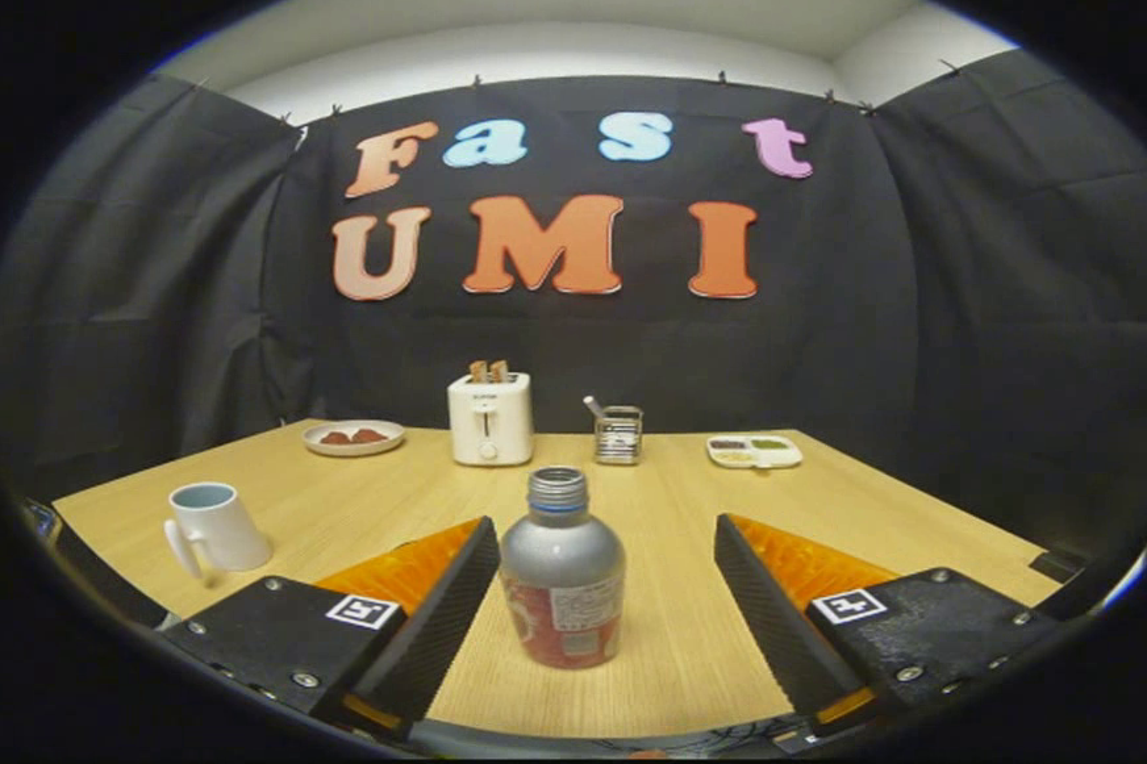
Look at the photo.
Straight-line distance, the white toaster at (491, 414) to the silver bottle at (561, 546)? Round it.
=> 46 cm
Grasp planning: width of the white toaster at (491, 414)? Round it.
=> 13 cm
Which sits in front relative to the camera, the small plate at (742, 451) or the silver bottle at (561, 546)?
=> The silver bottle
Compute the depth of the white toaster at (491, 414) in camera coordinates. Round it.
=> 63 cm
